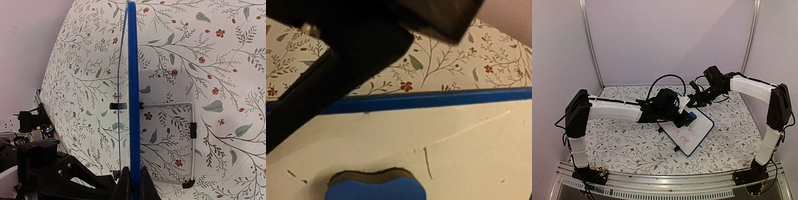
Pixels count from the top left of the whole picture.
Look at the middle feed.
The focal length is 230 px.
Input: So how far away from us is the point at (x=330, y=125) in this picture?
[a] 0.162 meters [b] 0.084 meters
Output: b
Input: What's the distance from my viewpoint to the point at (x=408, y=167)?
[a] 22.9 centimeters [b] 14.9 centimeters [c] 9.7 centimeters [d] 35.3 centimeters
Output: c
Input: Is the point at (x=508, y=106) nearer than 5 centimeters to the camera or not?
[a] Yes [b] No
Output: b
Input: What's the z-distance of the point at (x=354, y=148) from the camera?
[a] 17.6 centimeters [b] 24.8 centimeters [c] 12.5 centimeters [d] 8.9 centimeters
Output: d
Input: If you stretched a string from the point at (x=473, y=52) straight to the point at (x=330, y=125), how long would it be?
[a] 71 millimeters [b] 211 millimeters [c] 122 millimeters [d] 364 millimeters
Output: d
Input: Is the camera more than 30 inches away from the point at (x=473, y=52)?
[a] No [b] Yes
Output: a
